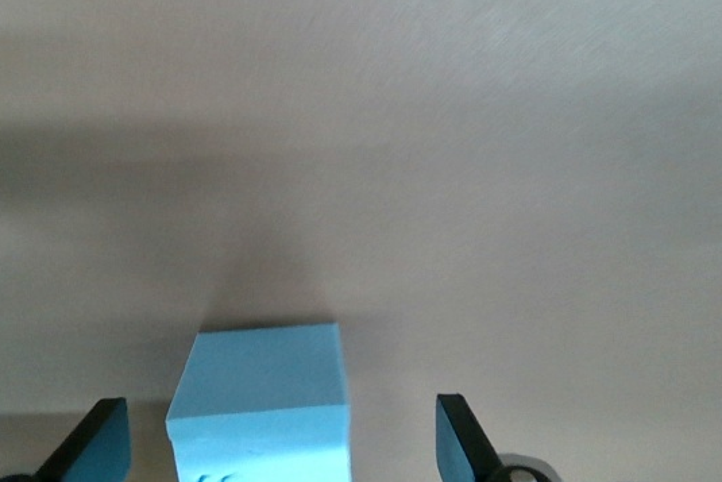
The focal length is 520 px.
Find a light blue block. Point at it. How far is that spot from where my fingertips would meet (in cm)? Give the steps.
Where the fingertips would meet: pixel (283, 405), depth ~ 16.4 cm
Light blue block: pixel (258, 416), depth ~ 15.8 cm
Ahead = object depth - fingertip depth = 15.8 - 16.4 = -0.6 cm
Right of the fingertips ~ -0.7 cm
Down from the fingertips ~ 0.1 cm
Total distance = sqrt(ahead**2 + right**2 + down**2) = sqrt((-0.6)**2 + (-0.7)**2 + 0.1**2) = 0.9 cm
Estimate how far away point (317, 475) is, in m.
0.17
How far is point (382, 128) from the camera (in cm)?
20.0
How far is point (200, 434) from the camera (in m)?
0.16
